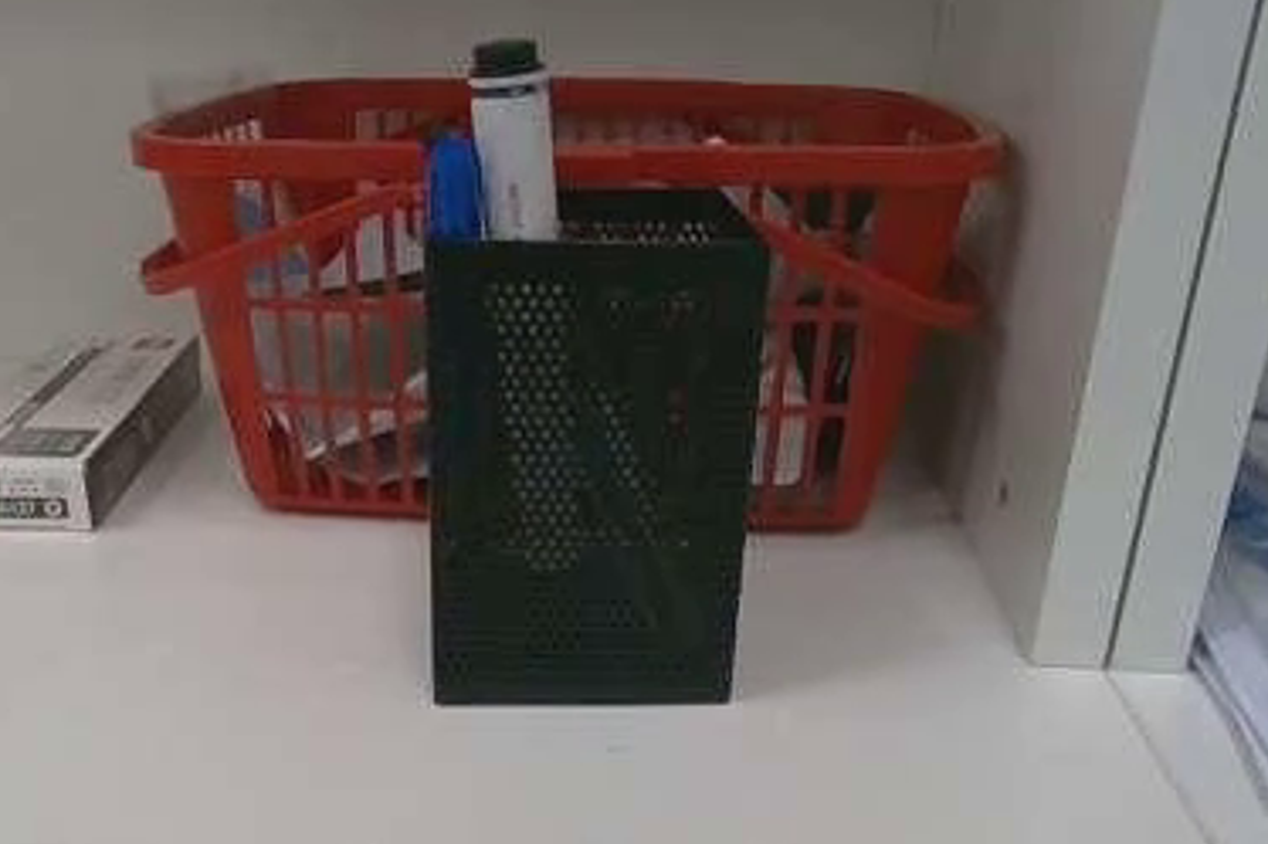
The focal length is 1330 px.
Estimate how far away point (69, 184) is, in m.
0.55
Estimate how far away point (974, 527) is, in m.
0.40
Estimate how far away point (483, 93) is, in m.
0.26
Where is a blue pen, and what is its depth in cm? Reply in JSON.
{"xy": [452, 167], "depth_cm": 26.1}
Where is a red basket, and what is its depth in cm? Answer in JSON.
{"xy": [289, 177], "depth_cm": 35.1}
